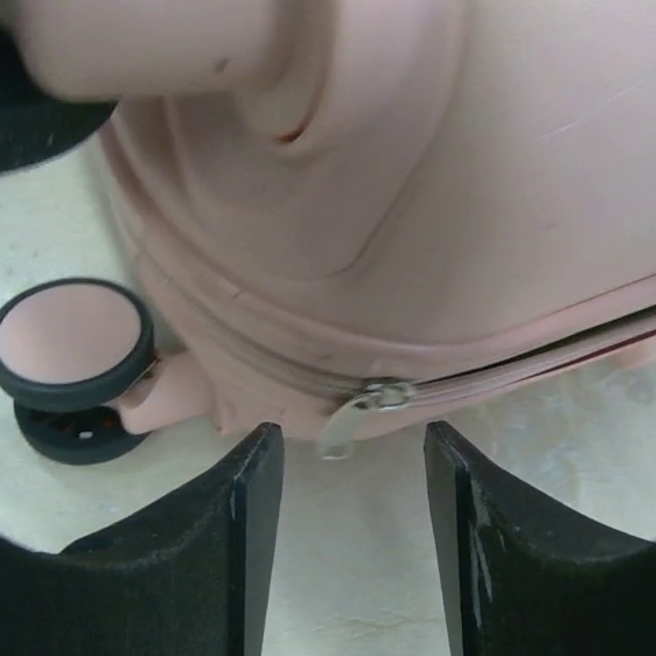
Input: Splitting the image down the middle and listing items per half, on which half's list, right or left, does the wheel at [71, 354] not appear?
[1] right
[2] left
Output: [1] right
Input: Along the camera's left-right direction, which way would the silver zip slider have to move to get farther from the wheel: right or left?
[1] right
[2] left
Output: [1] right
